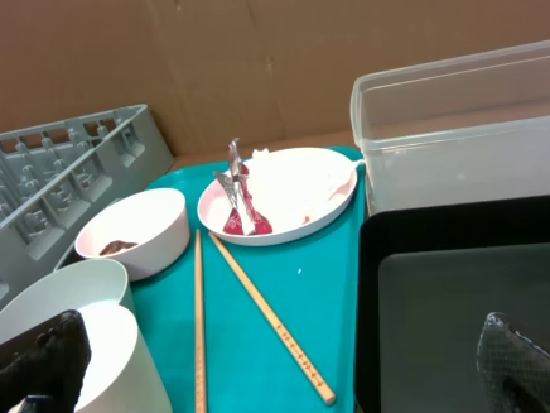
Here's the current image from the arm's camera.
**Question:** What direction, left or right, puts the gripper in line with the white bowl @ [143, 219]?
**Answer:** Left

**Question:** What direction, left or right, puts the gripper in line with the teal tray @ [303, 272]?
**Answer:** Right

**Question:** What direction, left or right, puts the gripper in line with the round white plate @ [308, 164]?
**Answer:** Right

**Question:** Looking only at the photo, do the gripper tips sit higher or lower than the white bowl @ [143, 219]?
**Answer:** Lower

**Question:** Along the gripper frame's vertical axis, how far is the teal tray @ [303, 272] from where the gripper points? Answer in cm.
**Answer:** Down by 15.2 centimetres

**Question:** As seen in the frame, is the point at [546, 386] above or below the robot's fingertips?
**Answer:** Below

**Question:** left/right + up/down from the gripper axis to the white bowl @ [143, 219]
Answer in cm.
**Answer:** Left by 16.2 centimetres; down by 16.2 centimetres

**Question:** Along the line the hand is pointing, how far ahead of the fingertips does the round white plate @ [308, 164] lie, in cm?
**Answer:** 40.9 centimetres

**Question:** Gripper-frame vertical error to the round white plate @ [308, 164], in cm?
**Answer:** Down by 12.2 centimetres

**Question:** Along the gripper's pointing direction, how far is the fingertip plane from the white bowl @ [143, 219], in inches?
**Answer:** 13.4 inches

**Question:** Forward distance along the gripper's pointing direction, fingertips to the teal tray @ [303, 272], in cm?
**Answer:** 22.8 centimetres

